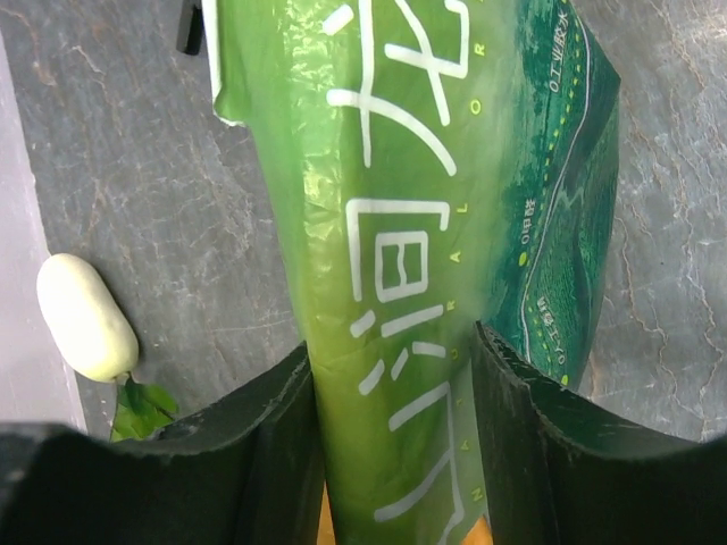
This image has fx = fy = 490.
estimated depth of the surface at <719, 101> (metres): 0.228
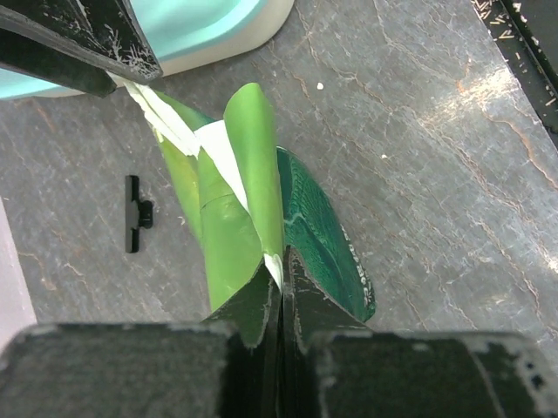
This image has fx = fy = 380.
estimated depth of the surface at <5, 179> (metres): 0.623
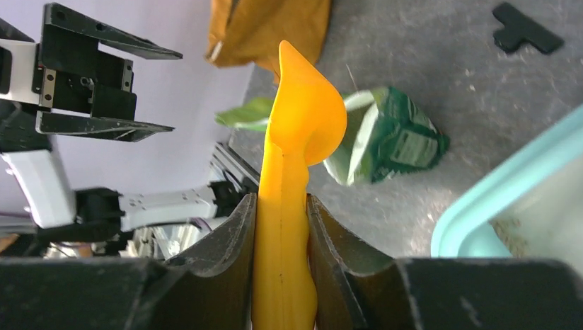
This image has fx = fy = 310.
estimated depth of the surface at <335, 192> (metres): 0.636
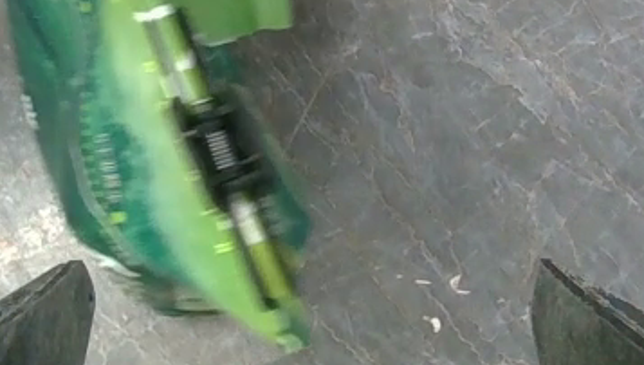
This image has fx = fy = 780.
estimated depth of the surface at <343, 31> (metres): 0.454
